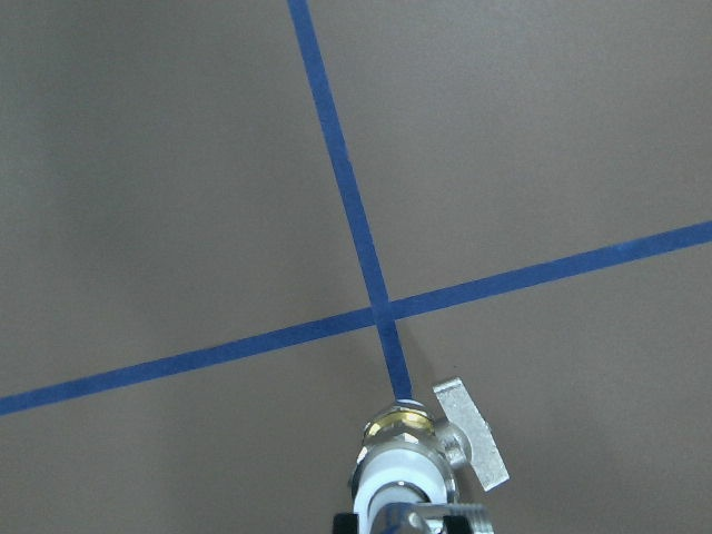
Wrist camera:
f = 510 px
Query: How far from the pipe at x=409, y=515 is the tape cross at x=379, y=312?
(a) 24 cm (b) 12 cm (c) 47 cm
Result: (b) 12 cm
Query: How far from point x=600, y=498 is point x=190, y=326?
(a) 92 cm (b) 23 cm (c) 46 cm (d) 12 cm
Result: (b) 23 cm
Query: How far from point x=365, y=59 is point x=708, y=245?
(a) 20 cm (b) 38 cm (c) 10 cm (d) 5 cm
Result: (a) 20 cm
